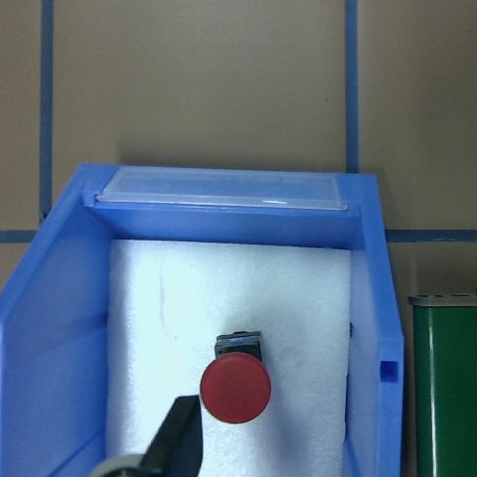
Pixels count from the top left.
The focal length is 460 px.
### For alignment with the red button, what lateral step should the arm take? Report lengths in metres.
Left: 0.049 m.

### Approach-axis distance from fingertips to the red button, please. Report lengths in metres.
0.083 m.

